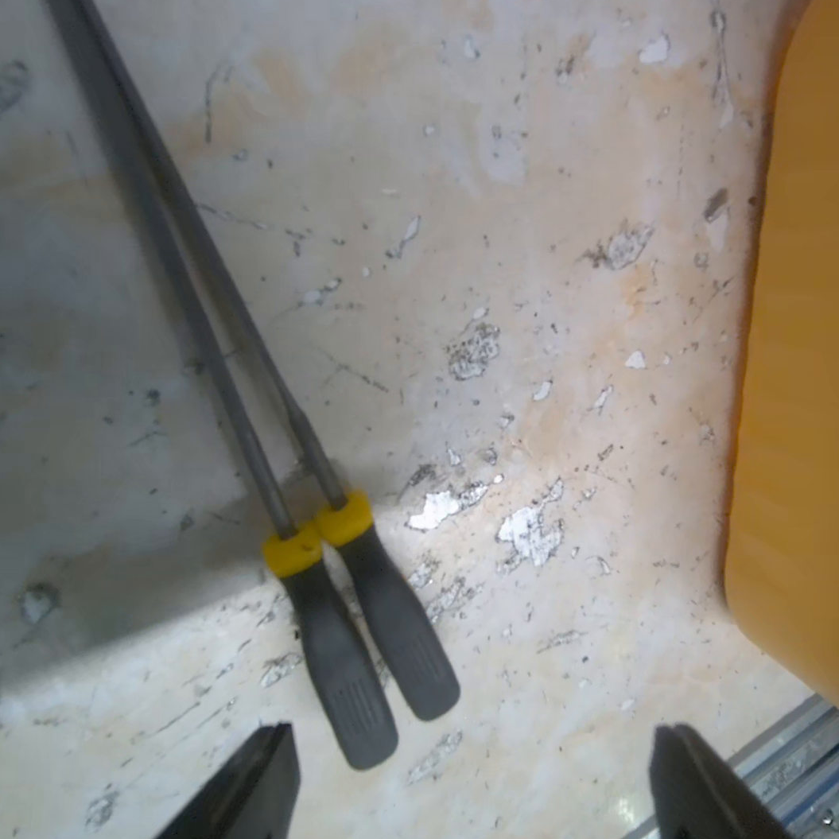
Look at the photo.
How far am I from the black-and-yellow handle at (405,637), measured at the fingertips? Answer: 3.7 cm
